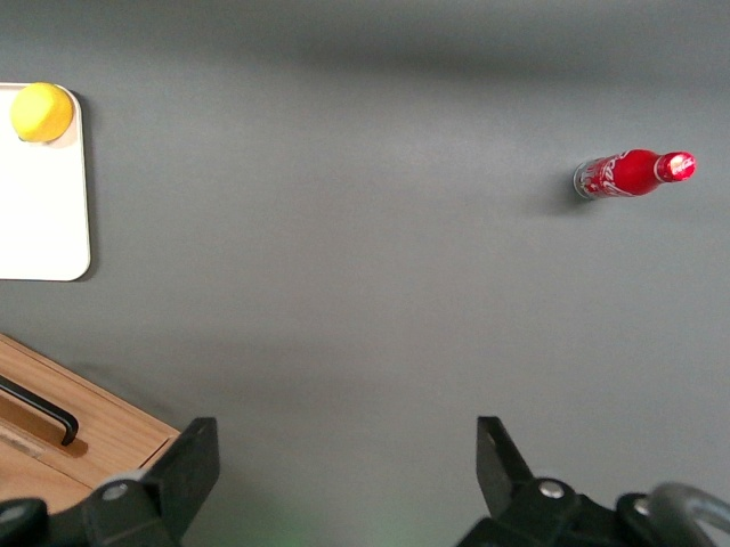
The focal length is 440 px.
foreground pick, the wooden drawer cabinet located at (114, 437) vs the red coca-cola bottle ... the red coca-cola bottle
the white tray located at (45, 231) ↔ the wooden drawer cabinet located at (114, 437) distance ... 30.3 cm
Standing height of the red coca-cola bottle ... 17.5 cm
